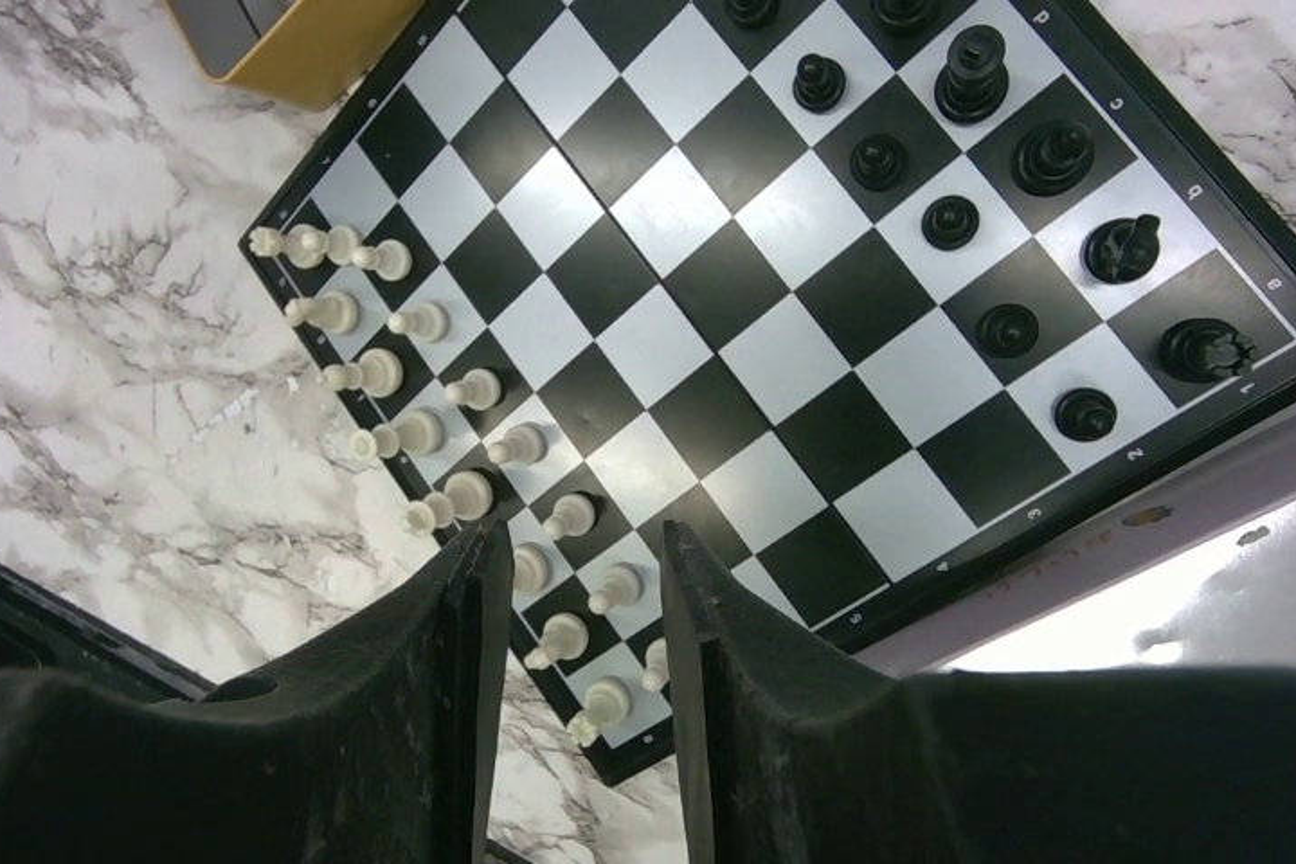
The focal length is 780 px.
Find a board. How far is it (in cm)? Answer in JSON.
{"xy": [710, 305], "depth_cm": 26.5}
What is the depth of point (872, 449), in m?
0.252
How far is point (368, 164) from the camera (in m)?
0.310
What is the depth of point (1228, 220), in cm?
20.7
